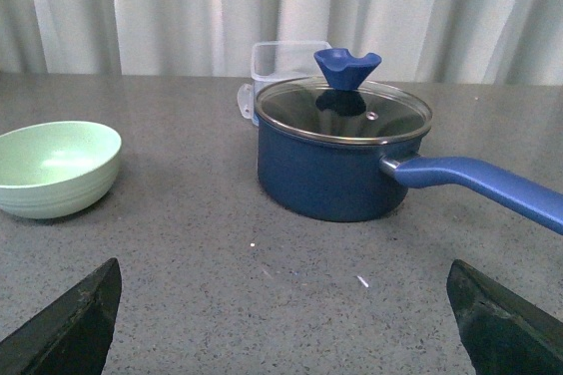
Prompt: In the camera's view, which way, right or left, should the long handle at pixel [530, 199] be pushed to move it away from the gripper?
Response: right

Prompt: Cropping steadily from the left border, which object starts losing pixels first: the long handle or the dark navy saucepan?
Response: the dark navy saucepan

